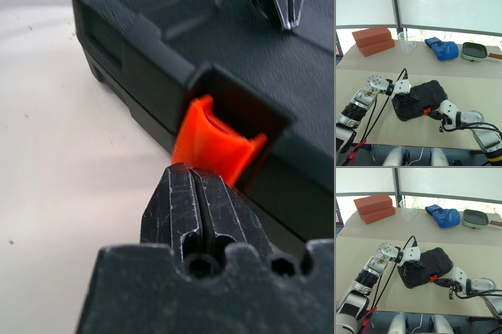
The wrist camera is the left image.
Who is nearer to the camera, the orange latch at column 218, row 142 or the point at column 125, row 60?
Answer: the orange latch at column 218, row 142
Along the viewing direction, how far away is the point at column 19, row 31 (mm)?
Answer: 212mm
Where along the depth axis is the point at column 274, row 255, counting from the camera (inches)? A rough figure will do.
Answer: 2in
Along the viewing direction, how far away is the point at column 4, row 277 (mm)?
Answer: 120mm
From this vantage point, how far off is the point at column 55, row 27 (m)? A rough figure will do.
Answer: 0.22m
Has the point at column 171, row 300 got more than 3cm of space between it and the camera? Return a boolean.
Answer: true
